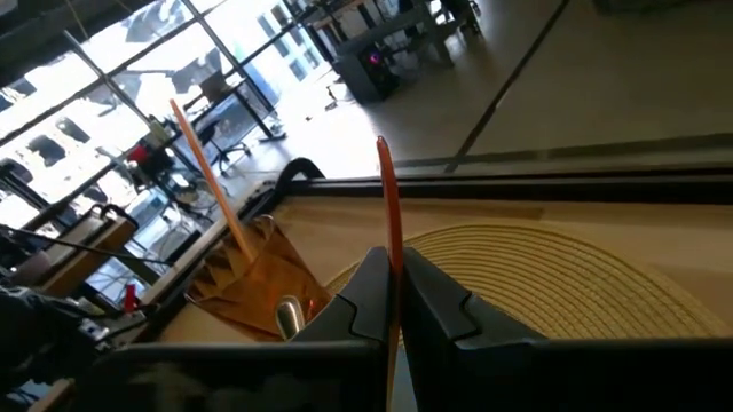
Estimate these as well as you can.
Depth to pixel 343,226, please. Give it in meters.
around 0.47 meters
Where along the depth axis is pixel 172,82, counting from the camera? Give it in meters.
around 4.05 meters
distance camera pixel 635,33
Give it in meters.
around 1.94 meters
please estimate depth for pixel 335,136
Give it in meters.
around 3.50 meters
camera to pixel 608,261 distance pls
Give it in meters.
around 0.24 meters
